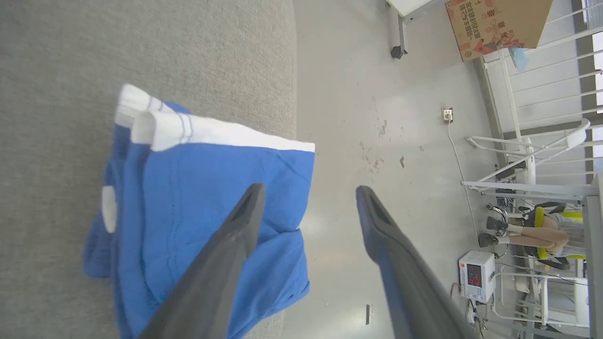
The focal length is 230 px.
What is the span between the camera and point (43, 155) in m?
0.111

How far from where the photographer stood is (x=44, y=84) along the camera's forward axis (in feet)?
0.367

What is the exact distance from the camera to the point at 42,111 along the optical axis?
0.111 meters
